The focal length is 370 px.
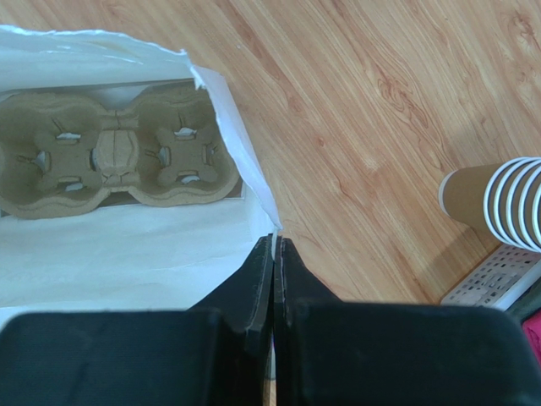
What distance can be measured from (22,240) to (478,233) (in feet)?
1.640

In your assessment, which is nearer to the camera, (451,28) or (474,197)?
(474,197)

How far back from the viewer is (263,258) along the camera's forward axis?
0.115 meters

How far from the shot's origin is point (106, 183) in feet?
0.991

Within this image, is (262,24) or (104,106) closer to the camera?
(104,106)

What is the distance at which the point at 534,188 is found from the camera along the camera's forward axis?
305mm

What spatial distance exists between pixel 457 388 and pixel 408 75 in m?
0.444

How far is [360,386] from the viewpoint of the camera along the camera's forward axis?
30 millimetres

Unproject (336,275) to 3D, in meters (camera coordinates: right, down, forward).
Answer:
(0.077, 0.085, 0.428)

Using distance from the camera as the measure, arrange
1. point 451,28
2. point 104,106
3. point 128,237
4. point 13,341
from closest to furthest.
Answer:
point 13,341
point 104,106
point 128,237
point 451,28

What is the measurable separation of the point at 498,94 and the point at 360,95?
18.4 cm

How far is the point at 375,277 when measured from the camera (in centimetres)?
43.9

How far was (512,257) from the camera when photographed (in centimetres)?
41.1

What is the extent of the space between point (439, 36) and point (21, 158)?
17.62 inches

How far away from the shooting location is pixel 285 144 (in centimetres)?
39.8

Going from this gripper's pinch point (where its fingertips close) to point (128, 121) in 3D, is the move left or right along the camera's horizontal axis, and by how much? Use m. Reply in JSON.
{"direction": "left", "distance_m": 0.117}

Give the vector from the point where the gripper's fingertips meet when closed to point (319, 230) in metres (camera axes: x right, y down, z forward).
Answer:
(0.056, 0.015, 0.268)

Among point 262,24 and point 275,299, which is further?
point 262,24

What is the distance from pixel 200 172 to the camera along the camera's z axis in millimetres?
317

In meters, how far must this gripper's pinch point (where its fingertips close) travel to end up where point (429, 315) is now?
0.117

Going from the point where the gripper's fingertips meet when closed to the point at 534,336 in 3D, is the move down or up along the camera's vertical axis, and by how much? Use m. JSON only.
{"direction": "down", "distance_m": 0.110}

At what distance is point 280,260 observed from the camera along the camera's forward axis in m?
0.114

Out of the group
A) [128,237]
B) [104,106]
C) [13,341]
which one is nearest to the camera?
[13,341]

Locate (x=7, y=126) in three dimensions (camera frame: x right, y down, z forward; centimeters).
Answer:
(-20.4, -5.9, 28.0)

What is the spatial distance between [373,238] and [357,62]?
0.203 metres

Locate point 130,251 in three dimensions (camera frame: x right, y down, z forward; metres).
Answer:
(-0.121, 0.042, 0.316)

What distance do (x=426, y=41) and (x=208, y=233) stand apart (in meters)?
0.331
